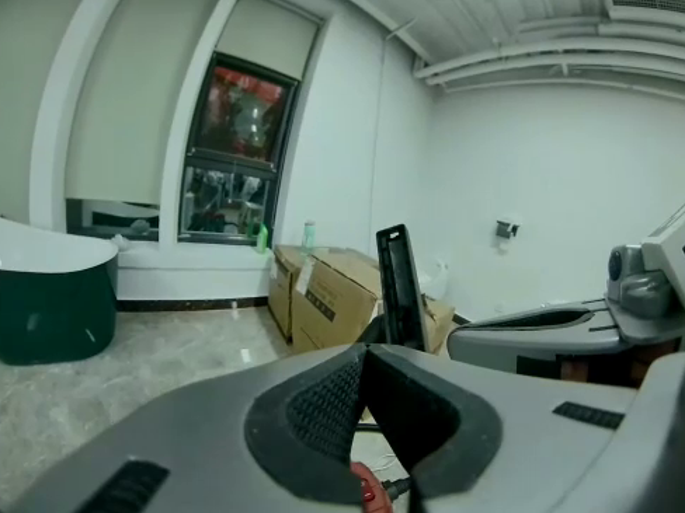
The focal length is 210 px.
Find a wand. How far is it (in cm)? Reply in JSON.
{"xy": [397, 283], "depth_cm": 26.0}
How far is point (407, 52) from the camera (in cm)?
185.5
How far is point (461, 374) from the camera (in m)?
0.067
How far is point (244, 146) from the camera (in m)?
1.467
